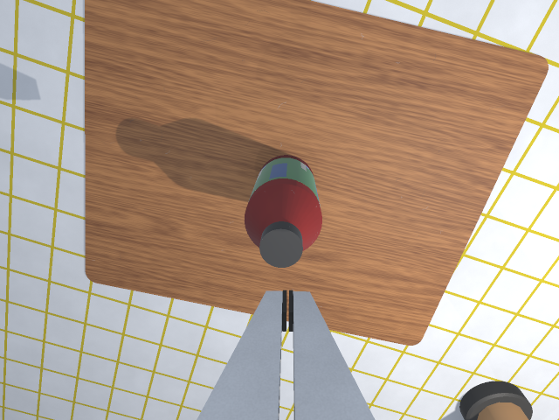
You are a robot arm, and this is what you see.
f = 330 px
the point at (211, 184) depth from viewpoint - 15.0 inches
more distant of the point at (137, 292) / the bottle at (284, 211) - the point at (137, 292)
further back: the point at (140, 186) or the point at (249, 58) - the point at (140, 186)
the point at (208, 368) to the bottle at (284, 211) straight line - 13.8 inches
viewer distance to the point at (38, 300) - 17.8 inches
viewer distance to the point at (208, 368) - 19.1 inches
